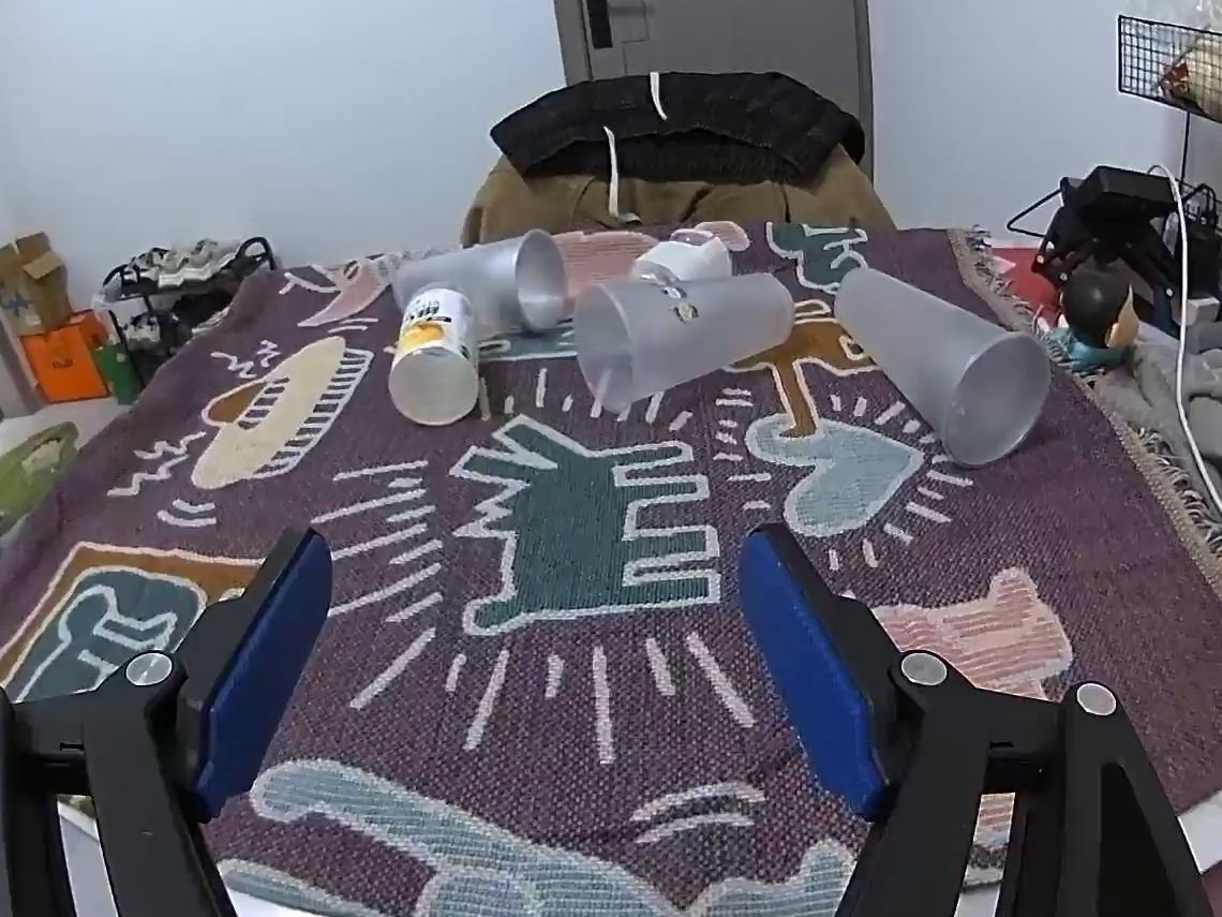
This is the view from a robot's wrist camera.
Looking at the picture, what's the actual width of the frosted cup at 651,333?
A) 71 mm B) 34 mm

A

Find the depth of the frosted cup at 651,333.
A) 237 mm B) 406 mm

B

